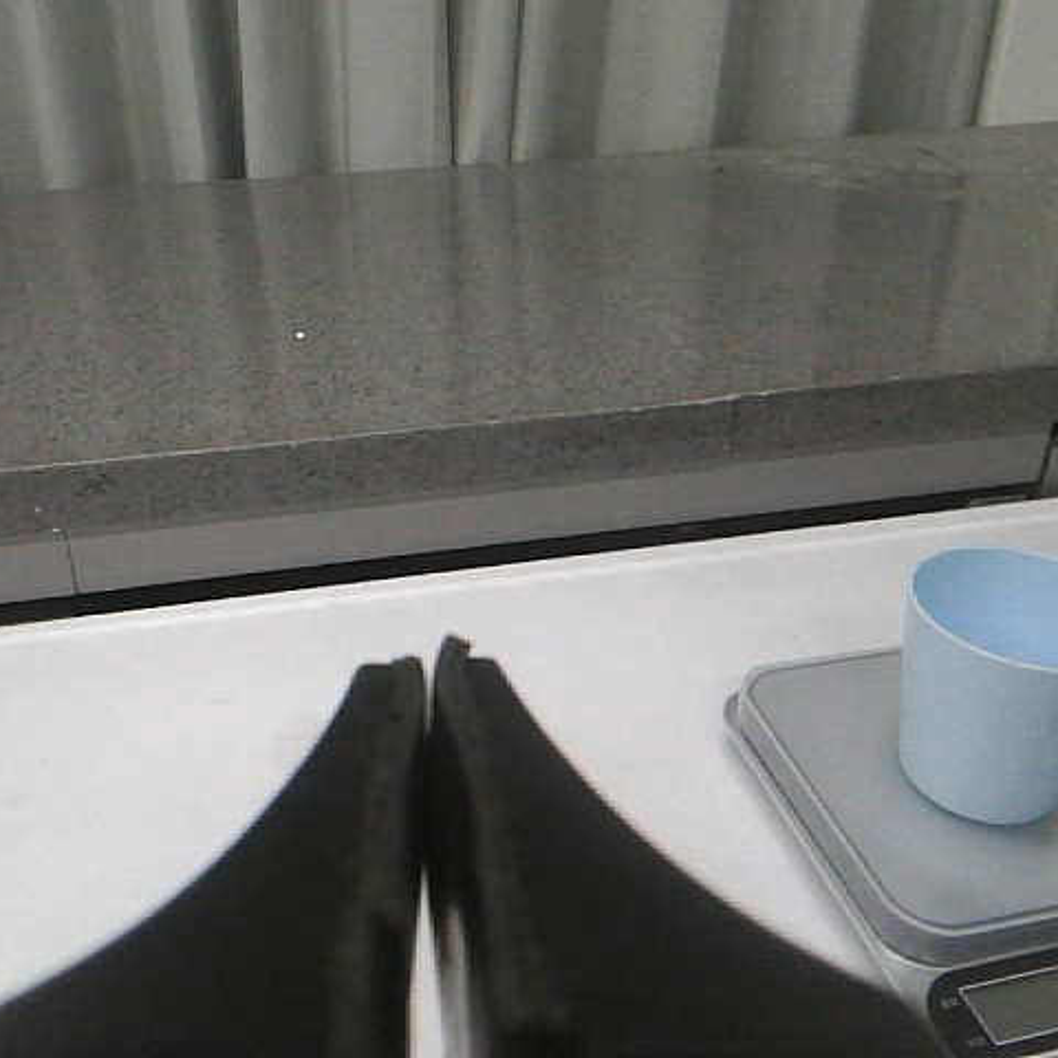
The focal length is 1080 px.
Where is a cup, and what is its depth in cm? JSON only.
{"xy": [1008, 706], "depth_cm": 36.9}
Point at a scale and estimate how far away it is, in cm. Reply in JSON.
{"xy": [843, 818], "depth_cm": 41.2}
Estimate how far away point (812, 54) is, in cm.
119.6
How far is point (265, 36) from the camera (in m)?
1.070
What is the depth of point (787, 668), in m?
0.488
